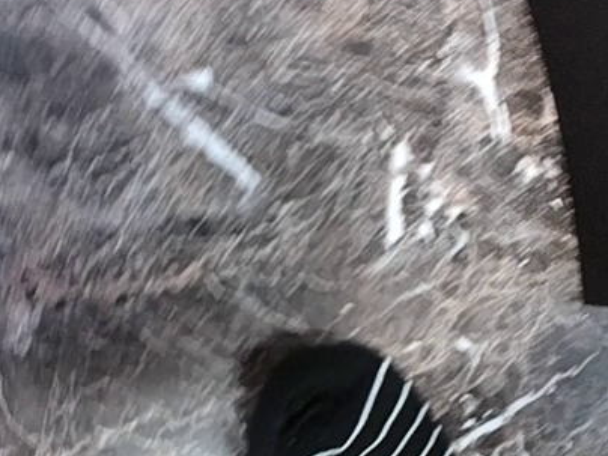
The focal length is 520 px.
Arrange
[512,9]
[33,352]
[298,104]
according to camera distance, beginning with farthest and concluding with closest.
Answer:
[512,9]
[298,104]
[33,352]

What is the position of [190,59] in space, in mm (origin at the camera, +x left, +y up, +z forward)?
(38, 58, 169)

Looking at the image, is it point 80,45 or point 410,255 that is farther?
point 410,255

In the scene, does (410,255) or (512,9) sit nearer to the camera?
(410,255)

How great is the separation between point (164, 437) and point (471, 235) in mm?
139

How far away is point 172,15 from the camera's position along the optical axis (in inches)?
6.61

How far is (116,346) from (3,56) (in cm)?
10.5

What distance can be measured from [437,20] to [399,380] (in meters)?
0.148

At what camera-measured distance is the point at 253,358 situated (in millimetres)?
168

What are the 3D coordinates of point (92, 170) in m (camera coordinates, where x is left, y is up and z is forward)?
(0.067, 0.019, 0.156)

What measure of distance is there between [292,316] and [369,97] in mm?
86

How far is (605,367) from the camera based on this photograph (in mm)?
227

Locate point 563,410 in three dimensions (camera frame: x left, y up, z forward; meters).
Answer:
(-0.125, -0.084, 0.215)

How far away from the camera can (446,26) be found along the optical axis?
0.677ft

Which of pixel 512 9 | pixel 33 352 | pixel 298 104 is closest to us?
pixel 33 352

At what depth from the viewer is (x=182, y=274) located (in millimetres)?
163

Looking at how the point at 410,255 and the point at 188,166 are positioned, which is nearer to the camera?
the point at 188,166

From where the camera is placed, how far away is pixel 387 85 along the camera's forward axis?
19.4 centimetres

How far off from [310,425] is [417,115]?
12.3cm

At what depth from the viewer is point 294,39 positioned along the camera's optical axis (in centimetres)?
18.2

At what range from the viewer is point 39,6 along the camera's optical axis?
6.00 inches

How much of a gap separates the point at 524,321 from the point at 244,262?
125mm

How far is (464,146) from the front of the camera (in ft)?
0.668
